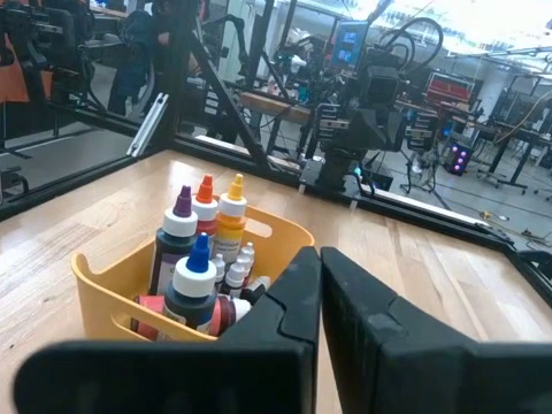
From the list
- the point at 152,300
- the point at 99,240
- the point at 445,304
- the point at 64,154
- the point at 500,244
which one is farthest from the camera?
the point at 64,154

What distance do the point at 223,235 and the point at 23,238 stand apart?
208 mm

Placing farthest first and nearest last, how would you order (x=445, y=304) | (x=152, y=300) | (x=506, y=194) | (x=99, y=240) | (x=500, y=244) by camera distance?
(x=506, y=194) → (x=500, y=244) → (x=445, y=304) → (x=99, y=240) → (x=152, y=300)

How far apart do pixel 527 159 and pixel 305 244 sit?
4.273 meters

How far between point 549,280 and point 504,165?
3.779 meters

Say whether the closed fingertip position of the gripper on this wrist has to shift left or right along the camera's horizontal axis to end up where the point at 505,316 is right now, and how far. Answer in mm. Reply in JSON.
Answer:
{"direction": "right", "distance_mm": 298}

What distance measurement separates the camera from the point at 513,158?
3795mm

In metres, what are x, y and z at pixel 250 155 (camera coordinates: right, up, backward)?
(-0.056, 0.111, -0.805)

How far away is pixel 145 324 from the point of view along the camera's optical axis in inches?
9.04

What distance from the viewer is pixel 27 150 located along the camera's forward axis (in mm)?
2652

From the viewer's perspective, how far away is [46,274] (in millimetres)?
338

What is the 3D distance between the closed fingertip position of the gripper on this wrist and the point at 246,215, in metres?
0.294

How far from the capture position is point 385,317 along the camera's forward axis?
65mm

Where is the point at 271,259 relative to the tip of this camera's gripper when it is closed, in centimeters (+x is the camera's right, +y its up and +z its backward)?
(-1.5, -3.7, -29.1)

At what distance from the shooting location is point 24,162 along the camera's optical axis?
2444mm

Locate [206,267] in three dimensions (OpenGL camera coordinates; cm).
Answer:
(-4.5, -3.9, -24.2)

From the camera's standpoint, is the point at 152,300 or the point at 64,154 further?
the point at 64,154

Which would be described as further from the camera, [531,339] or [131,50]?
[131,50]

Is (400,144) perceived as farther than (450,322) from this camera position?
Yes

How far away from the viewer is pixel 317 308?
7.0cm

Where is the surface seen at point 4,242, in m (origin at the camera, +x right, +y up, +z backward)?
(-0.270, -0.035, -0.363)

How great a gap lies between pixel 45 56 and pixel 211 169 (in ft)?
1.153

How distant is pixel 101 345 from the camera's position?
35 millimetres

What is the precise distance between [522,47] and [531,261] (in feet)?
12.343

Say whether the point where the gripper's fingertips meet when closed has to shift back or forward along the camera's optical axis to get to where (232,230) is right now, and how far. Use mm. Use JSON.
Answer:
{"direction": "forward", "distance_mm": 255}

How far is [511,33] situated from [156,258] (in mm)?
4282

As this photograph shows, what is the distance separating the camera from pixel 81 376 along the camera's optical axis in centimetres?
3.5
